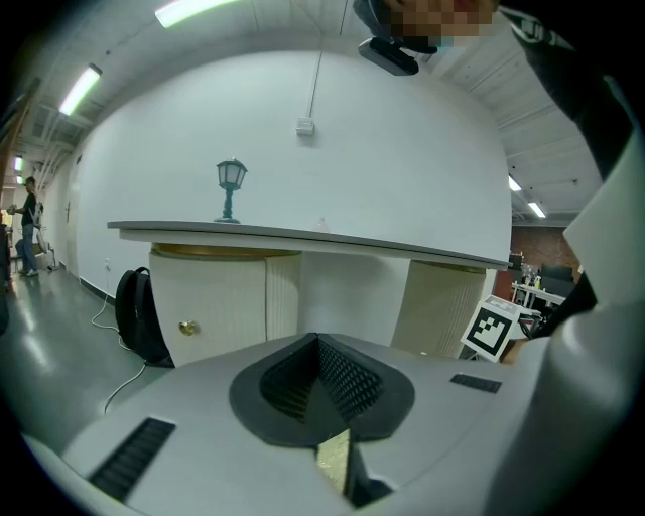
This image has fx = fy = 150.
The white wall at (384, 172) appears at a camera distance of 28.7 inches.
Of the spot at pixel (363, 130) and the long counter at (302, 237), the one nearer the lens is the long counter at (302, 237).
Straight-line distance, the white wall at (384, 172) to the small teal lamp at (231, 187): 29.8 inches.
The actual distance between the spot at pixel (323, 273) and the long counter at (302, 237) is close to 23.4 inches.
